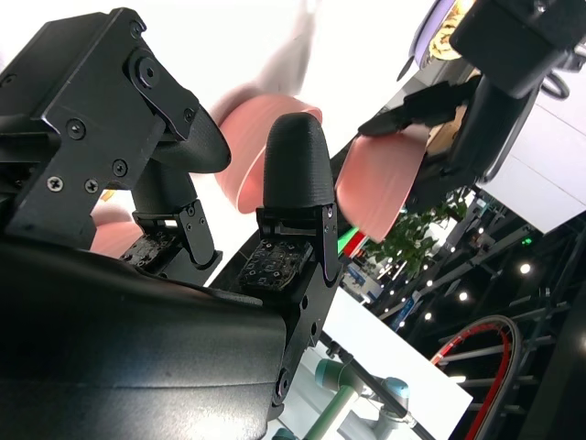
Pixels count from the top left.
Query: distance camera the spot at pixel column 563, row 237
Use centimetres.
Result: Somewhere near 429.4cm.
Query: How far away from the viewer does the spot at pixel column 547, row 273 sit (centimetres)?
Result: 427.1cm from the camera.
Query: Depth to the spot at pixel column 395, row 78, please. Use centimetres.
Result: About 75.5cm from the camera.
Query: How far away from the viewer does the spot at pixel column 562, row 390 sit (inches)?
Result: Around 120.3in.
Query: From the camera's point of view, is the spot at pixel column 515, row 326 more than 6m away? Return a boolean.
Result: false
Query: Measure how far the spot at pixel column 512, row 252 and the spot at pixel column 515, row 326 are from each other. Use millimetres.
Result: About 1163mm.
